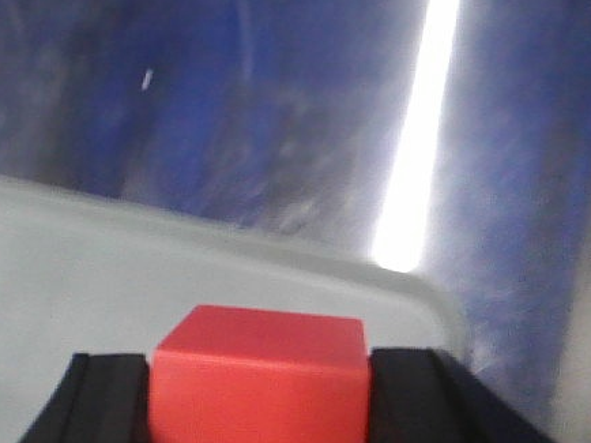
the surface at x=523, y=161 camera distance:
35.2 centimeters
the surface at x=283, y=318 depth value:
13.1 centimeters
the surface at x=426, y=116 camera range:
37.5 centimeters
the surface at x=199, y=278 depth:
35.8 centimeters
